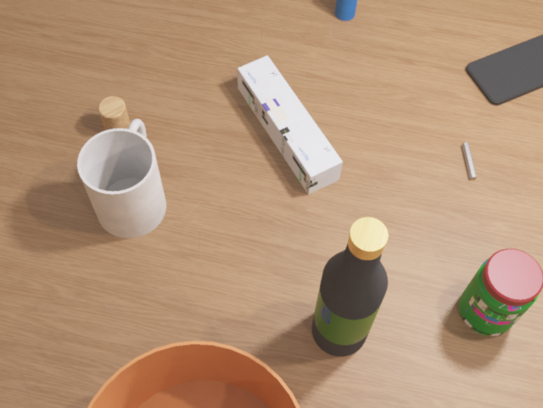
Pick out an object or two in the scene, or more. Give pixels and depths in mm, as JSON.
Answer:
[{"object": "bottle", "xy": [351, 291], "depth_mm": 617}, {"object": "jar", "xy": [501, 291], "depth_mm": 683}]

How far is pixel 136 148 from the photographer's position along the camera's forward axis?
78.9 centimetres

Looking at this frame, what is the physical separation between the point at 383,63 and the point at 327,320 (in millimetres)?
407

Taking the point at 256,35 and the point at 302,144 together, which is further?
the point at 256,35

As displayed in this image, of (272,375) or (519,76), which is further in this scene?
(519,76)

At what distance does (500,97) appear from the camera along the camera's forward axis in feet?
2.989

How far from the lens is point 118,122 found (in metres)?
0.857

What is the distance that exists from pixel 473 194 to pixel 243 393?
360 mm

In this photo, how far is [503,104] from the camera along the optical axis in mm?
916

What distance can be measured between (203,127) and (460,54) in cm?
35.8

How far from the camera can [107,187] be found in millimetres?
840

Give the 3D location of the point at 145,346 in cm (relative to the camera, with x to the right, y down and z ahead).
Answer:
(-13.3, 15.0, 75.5)

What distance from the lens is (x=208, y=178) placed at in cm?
85.6

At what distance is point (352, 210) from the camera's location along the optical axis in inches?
33.00

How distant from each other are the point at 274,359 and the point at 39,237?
30.1 cm

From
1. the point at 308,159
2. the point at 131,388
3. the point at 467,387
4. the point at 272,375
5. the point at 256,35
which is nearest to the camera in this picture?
the point at 272,375

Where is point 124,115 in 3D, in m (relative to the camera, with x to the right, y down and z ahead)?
(-0.176, -0.106, 0.856)

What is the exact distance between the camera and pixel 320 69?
938mm
